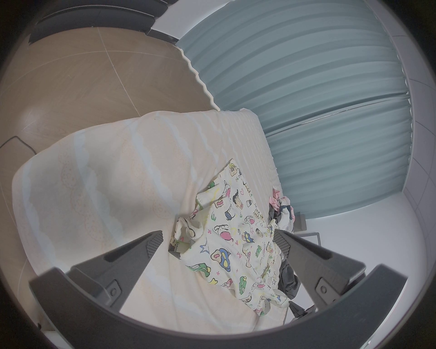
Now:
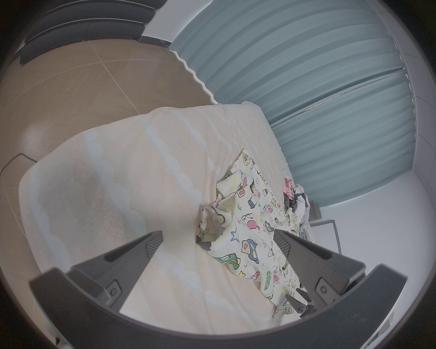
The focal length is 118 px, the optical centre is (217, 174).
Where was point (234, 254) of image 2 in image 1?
[204, 264]
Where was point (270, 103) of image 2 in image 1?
[268, 113]
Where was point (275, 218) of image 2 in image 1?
[256, 229]
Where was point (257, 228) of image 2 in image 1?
[232, 240]
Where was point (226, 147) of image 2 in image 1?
[213, 157]
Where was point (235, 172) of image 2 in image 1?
[218, 184]
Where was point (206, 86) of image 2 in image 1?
[208, 88]
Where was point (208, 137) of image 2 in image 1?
[195, 147]
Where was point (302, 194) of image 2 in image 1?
[288, 206]
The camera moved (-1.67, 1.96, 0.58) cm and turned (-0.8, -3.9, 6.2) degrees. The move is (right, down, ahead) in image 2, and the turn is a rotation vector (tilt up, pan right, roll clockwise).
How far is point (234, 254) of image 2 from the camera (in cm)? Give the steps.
In image 1: (204, 264)
Lens distortion: too large to triangulate
Estimated depth ~ 13.7 cm
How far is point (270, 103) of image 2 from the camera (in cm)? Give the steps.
In image 1: (268, 113)
Lens distortion: too large to triangulate
Estimated depth ~ 111.7 cm
